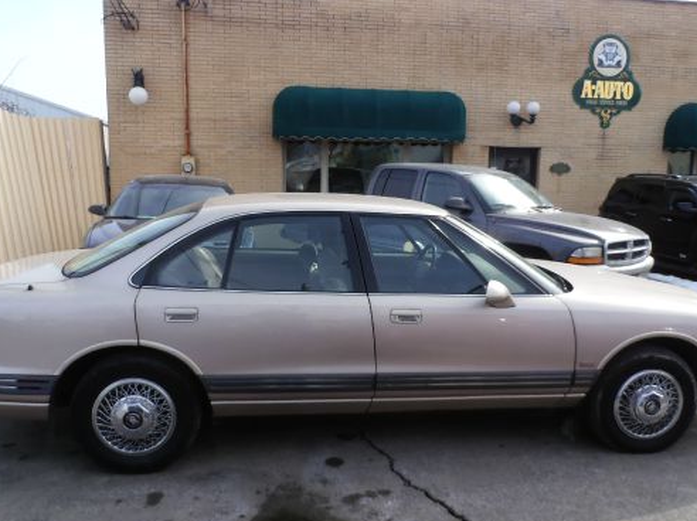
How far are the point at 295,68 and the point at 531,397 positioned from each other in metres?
9.33

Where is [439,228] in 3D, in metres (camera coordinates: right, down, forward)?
(0.54, -0.19, 4.00)

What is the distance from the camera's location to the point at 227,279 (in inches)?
146

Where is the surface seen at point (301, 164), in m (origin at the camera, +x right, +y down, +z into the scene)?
(-0.88, -1.77, 12.53)

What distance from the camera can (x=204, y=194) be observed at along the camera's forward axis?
8629mm

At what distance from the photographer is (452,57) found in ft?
41.4

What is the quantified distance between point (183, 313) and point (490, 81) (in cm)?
1058

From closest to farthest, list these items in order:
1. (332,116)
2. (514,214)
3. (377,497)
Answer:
(377,497)
(514,214)
(332,116)

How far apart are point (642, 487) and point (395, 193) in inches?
216

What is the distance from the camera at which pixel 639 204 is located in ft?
35.8

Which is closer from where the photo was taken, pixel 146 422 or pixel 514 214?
pixel 146 422

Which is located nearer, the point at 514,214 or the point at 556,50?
the point at 514,214

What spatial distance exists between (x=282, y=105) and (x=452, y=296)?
8.56 m

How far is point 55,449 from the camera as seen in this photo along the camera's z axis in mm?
4004

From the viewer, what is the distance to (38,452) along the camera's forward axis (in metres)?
3.96

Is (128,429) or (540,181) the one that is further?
(540,181)

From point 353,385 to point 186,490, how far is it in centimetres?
104

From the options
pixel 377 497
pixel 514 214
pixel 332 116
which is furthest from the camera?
pixel 332 116

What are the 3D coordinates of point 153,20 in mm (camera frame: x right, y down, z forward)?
(-3292, -4056, 11478)

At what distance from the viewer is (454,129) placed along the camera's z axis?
12.3m

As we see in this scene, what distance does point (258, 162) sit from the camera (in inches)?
477

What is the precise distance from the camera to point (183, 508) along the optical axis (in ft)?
10.9

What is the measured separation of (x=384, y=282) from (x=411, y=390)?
2.05 ft
